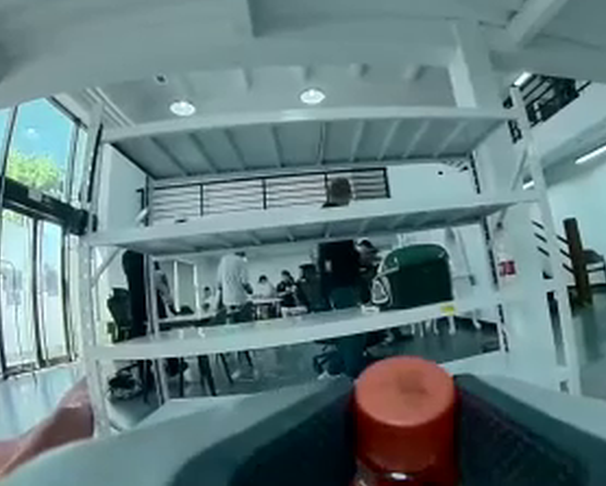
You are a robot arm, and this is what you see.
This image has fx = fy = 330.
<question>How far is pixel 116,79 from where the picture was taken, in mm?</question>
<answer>1967 millimeters</answer>
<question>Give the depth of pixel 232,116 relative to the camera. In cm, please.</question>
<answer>128.3 centimeters</answer>
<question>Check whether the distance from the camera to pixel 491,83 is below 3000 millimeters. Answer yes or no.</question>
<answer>yes</answer>
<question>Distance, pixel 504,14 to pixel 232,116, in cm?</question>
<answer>203.6 centimeters</answer>
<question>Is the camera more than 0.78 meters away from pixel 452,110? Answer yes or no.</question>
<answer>yes</answer>
